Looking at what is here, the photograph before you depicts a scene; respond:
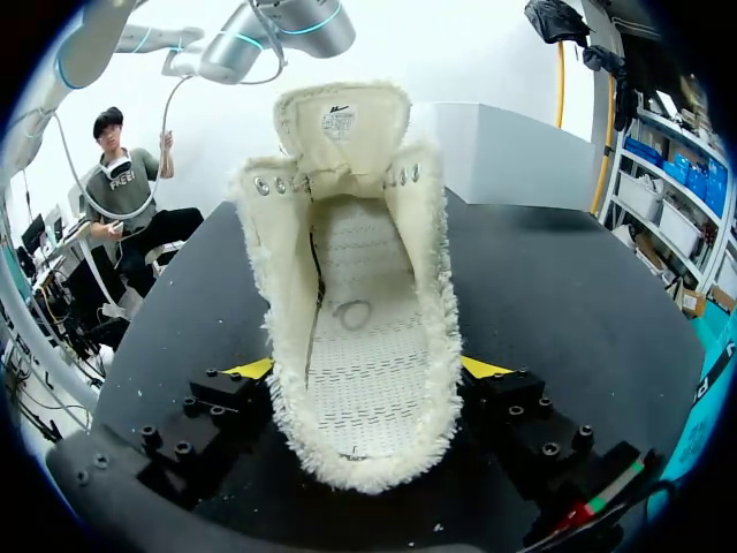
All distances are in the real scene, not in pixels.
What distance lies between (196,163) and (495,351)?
181.5cm

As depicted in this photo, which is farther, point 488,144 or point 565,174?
point 565,174

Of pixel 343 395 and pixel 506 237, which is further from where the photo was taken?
pixel 506 237

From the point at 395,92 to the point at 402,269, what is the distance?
125mm

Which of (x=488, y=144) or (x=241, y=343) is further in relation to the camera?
(x=488, y=144)

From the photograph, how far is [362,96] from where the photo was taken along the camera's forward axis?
13.4 cm

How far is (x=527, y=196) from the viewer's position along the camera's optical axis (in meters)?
0.309

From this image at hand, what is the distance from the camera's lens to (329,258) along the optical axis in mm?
187

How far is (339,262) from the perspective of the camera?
0.604ft

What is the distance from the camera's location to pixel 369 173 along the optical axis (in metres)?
0.164

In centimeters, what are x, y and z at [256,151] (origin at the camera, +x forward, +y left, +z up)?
(123.7, 70.3, 76.0)

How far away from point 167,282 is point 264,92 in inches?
55.70

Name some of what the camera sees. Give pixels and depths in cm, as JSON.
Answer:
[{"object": "white canvas sneaker", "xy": [351, 289], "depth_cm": 16.1}]

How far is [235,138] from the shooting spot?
115.7 centimetres

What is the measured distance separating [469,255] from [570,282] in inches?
4.32

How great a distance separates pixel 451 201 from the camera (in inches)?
12.28

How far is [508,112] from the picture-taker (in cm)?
22.3

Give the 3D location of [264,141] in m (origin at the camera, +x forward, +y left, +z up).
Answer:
(1.207, 0.642, 0.810)
